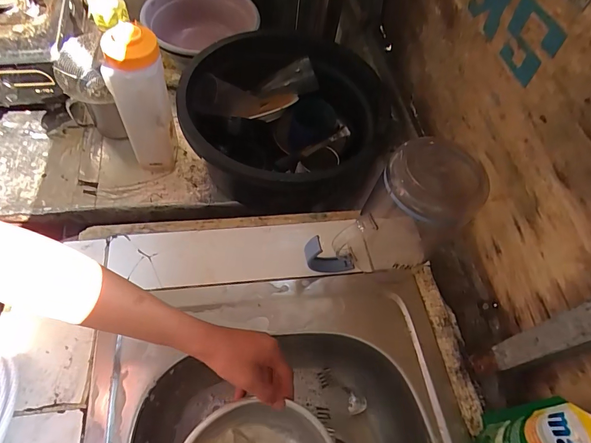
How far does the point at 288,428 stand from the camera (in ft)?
1.551

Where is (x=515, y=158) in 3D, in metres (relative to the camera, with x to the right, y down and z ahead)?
(0.264, -0.076, 0.458)

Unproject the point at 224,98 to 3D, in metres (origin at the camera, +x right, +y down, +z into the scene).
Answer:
(-0.155, -0.265, 0.767)

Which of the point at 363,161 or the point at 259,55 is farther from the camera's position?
the point at 259,55

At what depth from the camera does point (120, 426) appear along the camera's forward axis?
0.411 m

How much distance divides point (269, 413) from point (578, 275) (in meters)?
0.387

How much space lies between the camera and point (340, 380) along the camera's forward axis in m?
0.587

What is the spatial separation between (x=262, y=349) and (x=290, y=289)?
137 mm

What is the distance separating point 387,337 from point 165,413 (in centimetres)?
32.7

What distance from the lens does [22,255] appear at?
1.090 ft

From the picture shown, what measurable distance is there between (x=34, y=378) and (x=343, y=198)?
635 millimetres

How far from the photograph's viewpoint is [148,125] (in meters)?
0.789

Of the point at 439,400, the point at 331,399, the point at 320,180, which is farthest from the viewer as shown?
the point at 320,180

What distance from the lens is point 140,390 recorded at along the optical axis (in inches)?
17.23

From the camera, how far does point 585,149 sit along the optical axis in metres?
0.368

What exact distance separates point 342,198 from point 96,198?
547 mm

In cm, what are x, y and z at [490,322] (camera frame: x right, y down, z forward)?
(28.0, 14.7, 54.7)

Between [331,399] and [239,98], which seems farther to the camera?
[239,98]

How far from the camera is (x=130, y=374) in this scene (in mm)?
448

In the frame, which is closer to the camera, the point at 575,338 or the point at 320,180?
the point at 575,338

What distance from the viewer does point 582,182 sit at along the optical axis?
374 mm

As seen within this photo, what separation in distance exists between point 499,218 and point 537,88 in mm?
168

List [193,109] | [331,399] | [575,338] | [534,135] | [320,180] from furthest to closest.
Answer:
[193,109]
[320,180]
[331,399]
[534,135]
[575,338]
